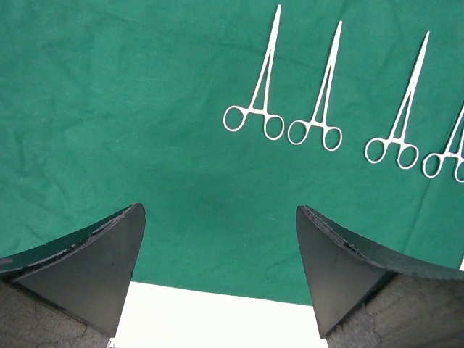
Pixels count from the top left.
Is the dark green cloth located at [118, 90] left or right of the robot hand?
left
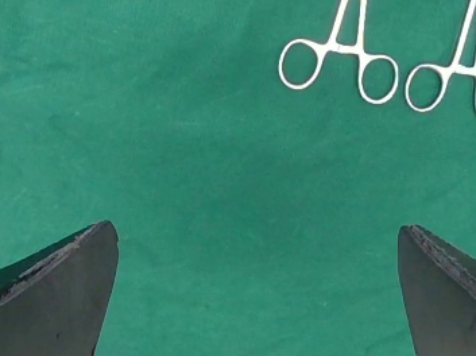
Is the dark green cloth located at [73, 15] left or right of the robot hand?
left
